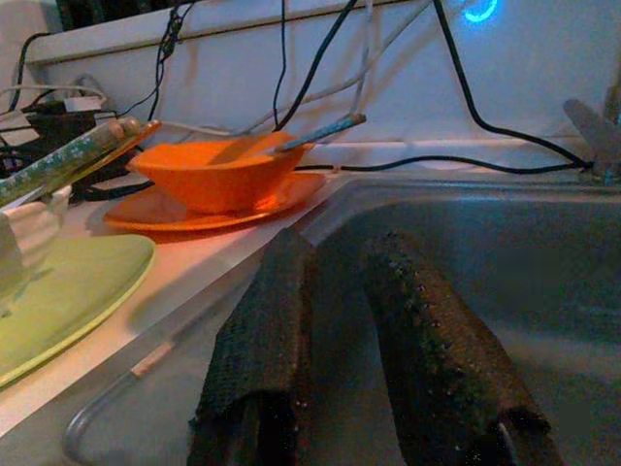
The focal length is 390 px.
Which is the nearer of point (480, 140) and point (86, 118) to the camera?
point (480, 140)

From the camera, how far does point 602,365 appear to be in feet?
1.17

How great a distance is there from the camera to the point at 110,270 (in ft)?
0.81

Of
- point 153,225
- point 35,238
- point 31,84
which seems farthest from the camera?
point 31,84

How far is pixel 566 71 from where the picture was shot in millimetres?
386

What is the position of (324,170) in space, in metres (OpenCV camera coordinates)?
(0.023, -0.075, 0.512)

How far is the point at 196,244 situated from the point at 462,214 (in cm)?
25.8

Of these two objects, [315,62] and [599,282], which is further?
[315,62]

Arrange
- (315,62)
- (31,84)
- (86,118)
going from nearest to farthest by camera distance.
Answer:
(315,62)
(86,118)
(31,84)

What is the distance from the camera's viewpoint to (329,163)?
0.53 m

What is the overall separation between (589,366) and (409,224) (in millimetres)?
211

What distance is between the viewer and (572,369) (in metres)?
0.36

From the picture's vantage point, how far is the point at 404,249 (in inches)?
3.36

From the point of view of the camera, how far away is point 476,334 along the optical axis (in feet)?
0.20

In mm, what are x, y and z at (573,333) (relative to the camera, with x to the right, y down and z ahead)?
(259, 103, 374)

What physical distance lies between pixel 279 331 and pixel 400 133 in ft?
1.51

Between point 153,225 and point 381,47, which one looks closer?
point 153,225

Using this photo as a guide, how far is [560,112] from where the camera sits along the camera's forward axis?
1.310 ft

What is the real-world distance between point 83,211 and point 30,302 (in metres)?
0.25

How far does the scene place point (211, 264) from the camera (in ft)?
0.92

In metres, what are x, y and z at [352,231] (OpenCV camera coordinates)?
(0.042, 0.004, 0.362)

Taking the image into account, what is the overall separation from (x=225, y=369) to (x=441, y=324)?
0.04 meters

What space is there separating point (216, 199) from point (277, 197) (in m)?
0.06
